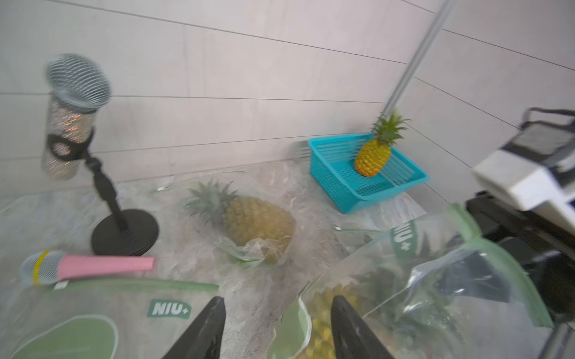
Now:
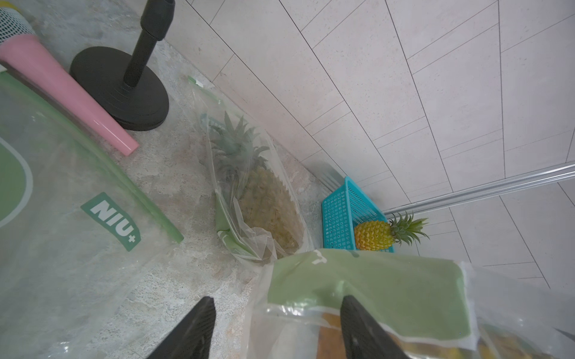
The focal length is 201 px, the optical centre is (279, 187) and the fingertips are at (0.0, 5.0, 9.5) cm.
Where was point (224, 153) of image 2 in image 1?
[207, 212]
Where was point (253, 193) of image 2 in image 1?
[236, 222]
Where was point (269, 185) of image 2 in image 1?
[243, 208]
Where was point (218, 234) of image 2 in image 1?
[239, 264]
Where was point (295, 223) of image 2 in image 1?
[276, 216]
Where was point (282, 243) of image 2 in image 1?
[275, 236]
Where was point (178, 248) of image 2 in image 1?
[219, 293]
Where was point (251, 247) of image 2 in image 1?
[253, 256]
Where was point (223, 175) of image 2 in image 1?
[216, 226]
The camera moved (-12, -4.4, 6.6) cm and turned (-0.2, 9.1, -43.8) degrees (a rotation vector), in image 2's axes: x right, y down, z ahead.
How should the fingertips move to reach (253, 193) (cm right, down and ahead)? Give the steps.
Same point in image 1: (236, 222)
Lens distortion: small
Without the rotation = (236, 222) rotated by (0.2, -9.1, 43.8) degrees = (191, 170)
Parallax in x = 191 − 253 = -62 px
Pixels from centre = 191 − 279 = -88 px
Depth = (focal length × move right − pixels from centre × move ahead) / parallax = (201 × (-12) − (-88) × 6.6) / (-62) = (-2412 − (-580.8)) / (-62) = -1831.2 / (-62) = 29.5 cm
Right of the camera = (x − centre x) × depth / focal length = (253 − 279) × 29.5 / 201 = -3.8 cm
Down from the camera = (y − centre y) × depth / focal length = (193 − 187) × 29.5 / 201 = 0.9 cm
From the fingertips = (right, down, depth) − fingertips = (-3.8, 0.9, 29.5) − (0.0, 5.0, 9.5) = (-3.8, -4.1, 20.0) cm
Would closing now pinch that exact spot? no
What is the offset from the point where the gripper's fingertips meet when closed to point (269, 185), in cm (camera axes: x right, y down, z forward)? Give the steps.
Same point in image 1: (243, 208)
Lens distortion: small
Without the rotation = (243, 208) rotated by (0.2, -9.1, 43.8) degrees = (207, 164)
Parallax in x = 207 − 269 = -62 px
Pixels from centre = 207 − 279 = -72 px
Depth = (focal length × move right − pixels from centre × move ahead) / parallax = (201 × (-12) − (-72) × 6.6) / (-62) = (-2412 − (-475.2)) / (-62) = -1936.8 / (-62) = 31.2 cm
Right of the camera = (x − centre x) × depth / focal length = (269 − 279) × 31.2 / 201 = -1.6 cm
Down from the camera = (y − centre y) × depth / focal length = (185 − 187) × 31.2 / 201 = -0.3 cm
From the fingertips = (right, down, depth) − fingertips = (-1.6, -0.3, 31.2) − (0.0, 5.0, 9.5) = (-1.6, -5.3, 21.7) cm
Would closing now pinch that exact spot? no
